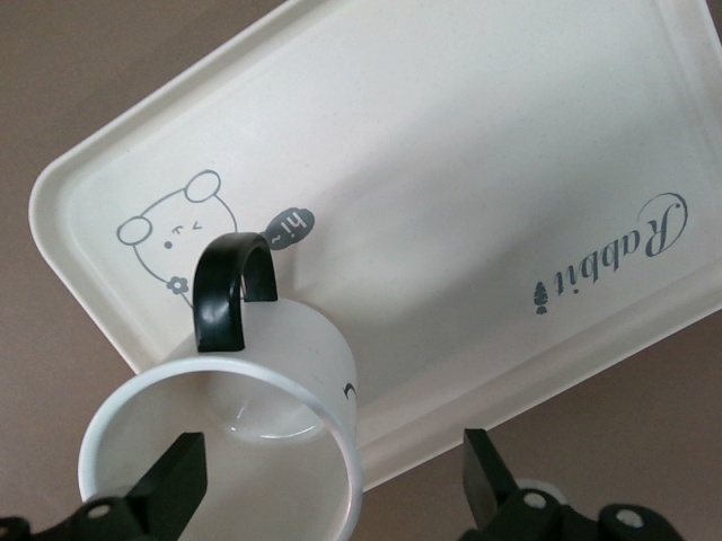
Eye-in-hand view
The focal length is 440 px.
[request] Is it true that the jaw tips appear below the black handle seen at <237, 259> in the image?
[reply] yes
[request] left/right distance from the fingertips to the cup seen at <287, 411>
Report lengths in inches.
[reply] left 1.2 in
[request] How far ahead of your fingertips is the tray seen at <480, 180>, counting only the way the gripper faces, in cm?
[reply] 5.2 cm
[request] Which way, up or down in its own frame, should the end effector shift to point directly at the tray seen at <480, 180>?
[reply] up
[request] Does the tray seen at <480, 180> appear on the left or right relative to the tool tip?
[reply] right
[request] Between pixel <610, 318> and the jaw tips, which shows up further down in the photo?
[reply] the jaw tips
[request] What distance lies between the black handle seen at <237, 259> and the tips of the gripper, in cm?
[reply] 7.7 cm
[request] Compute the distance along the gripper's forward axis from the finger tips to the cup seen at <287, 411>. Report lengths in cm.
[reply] 6.9 cm
